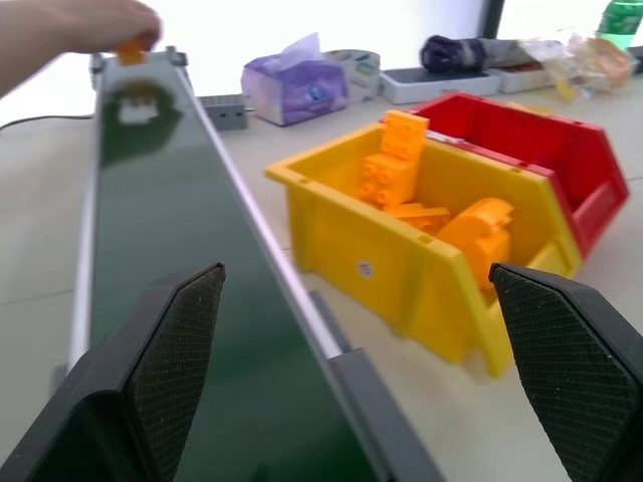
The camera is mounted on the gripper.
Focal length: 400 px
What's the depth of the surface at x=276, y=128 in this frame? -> 528 millimeters
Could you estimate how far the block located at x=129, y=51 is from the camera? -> 428 millimeters
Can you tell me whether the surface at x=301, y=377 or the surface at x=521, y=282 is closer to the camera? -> the surface at x=521, y=282
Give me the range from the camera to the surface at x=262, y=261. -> 191 millimeters
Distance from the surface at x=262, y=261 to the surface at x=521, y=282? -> 125 millimeters
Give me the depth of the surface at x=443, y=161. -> 288 millimeters
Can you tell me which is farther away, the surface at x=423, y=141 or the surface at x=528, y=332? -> the surface at x=423, y=141
